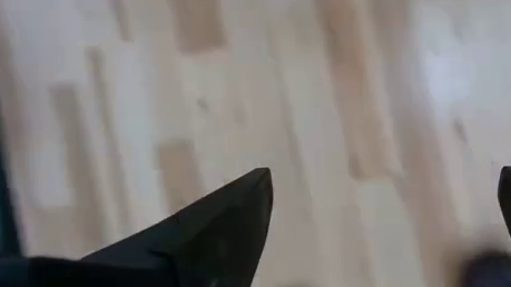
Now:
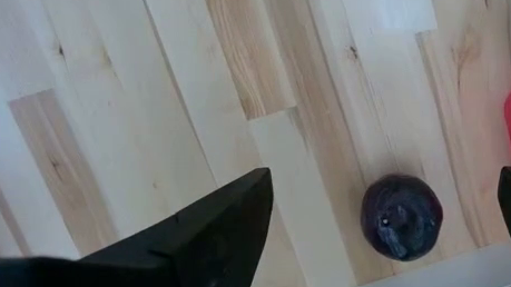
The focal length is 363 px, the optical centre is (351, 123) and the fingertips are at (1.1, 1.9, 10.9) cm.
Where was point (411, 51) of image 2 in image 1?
out of view
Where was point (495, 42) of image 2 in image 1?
out of view
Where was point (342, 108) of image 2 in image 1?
[443, 179]
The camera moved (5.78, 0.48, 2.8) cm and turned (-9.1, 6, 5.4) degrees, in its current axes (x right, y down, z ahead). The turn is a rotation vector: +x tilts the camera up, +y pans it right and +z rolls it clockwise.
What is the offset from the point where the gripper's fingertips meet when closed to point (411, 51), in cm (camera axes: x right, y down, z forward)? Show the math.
Match in image 1: out of view, so can't triangulate
Depth by eye ~ 30.2 cm
Right of the camera = (x - centre x) * depth / focal length = (411 - 351) * 30.2 / 363 = 5.0 cm
Down from the camera = (y - centre y) * depth / focal length = (51 - 123) * 30.2 / 363 = -6.0 cm
From the fingertips = (right, down, depth) - fingertips = (5.0, -6.0, 30.2) - (1.1, 1.9, 10.9) = (3.9, -7.9, 19.3) cm
Is that point where the fingertips would close? no
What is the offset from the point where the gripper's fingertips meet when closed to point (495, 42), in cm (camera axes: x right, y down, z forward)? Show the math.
Match in image 1: out of view, so can't triangulate
Depth by eye ~ 30.5 cm
Right of the camera = (x - centre x) * depth / focal length = (495 - 351) * 30.5 / 363 = 12.1 cm
Down from the camera = (y - centre y) * depth / focal length = (42 - 123) * 30.5 / 363 = -6.8 cm
From the fingertips = (right, down, depth) - fingertips = (12.1, -6.8, 30.5) - (1.1, 1.9, 10.9) = (11.0, -8.7, 19.6) cm
Is that point where the fingertips would close? no
